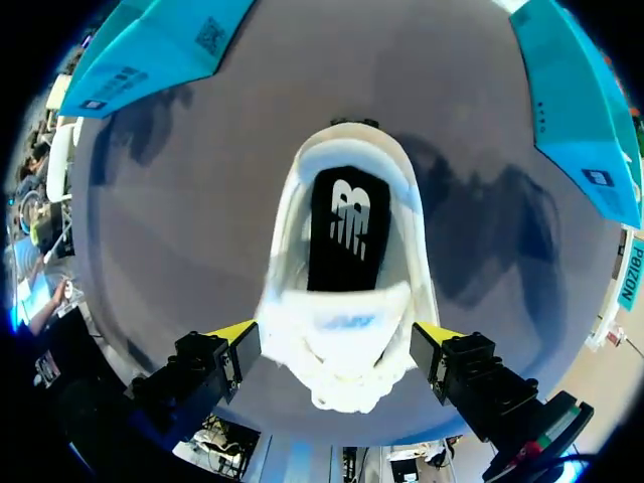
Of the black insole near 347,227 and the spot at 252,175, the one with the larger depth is the spot at 252,175.
